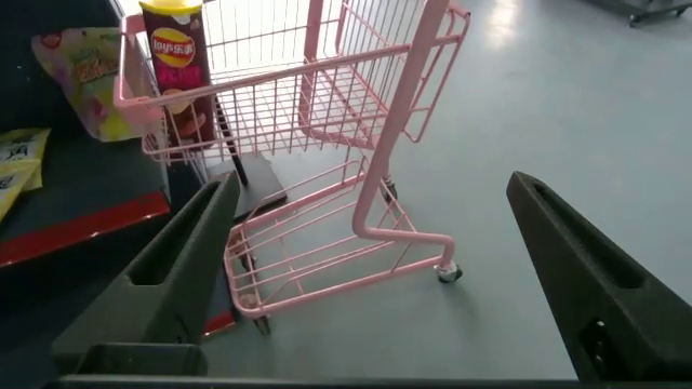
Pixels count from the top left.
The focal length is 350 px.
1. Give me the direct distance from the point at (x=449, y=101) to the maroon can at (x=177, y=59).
About 5 ft
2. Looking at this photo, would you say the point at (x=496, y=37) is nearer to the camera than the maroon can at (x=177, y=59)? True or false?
False
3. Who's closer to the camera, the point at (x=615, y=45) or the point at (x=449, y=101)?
The point at (x=449, y=101)
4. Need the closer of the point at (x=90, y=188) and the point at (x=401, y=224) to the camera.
The point at (x=90, y=188)
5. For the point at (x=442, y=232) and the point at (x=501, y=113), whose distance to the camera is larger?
The point at (x=501, y=113)
